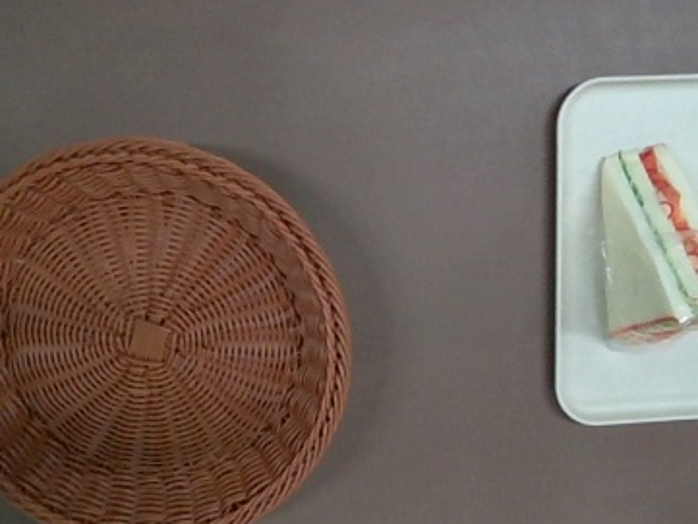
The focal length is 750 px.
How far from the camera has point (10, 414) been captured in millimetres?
550

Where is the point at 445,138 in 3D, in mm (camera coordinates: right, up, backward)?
(72, 91, -558)

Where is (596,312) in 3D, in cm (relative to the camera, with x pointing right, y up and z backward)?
(19.3, -4.0, -58.0)

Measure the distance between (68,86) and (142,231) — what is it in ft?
0.379

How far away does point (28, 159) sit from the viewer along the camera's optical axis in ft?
1.804

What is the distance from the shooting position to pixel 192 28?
541 millimetres

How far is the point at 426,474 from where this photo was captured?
23.48 inches

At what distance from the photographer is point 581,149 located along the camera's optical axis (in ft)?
1.840

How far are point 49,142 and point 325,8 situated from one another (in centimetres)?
22.1

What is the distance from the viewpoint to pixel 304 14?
54.2cm

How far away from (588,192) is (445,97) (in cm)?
13.0

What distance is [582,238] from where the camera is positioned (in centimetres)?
57.0

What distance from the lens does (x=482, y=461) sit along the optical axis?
0.596 metres

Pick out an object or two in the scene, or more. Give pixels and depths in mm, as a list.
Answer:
- sandwich (666, 248): 511 mm

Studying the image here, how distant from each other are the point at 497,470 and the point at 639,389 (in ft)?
0.427
